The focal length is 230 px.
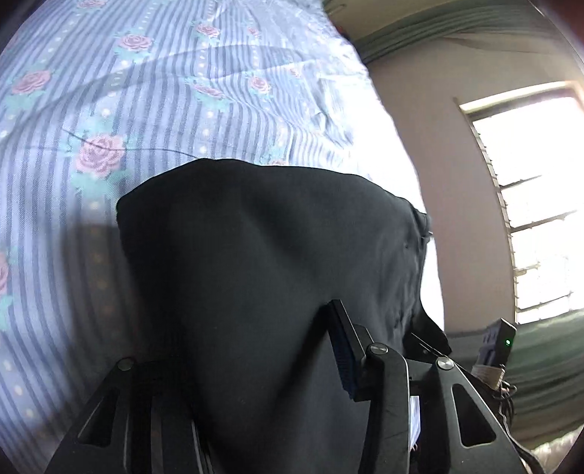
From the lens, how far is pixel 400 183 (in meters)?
0.393

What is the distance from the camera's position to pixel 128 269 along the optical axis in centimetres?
6.3

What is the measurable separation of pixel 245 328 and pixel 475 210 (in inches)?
57.38

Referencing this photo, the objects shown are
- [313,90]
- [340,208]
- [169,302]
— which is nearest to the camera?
[169,302]

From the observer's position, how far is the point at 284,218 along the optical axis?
0.089 m

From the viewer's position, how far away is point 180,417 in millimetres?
42

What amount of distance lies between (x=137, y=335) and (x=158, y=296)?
1.8 cm

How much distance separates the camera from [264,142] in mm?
132

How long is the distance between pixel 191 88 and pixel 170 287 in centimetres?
10.5

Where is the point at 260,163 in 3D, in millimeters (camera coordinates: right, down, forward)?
(-18, -42, 125)

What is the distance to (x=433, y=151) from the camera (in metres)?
1.174

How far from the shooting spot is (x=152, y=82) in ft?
0.262

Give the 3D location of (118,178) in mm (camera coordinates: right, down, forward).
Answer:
(-65, -23, 66)

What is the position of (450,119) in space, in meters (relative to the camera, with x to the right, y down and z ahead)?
(1.015, -0.760, 1.063)

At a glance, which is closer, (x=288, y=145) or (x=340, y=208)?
(x=340, y=208)

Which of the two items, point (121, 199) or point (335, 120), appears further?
point (335, 120)

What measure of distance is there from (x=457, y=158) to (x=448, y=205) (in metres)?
0.303

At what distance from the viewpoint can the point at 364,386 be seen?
59 millimetres

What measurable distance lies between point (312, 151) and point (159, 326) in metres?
0.156

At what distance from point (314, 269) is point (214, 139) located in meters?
0.081

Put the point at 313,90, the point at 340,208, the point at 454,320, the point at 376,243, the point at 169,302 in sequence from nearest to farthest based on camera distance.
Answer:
the point at 169,302 → the point at 340,208 → the point at 376,243 → the point at 313,90 → the point at 454,320

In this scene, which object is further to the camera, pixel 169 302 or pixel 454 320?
pixel 454 320

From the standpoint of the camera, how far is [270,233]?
8.5 cm
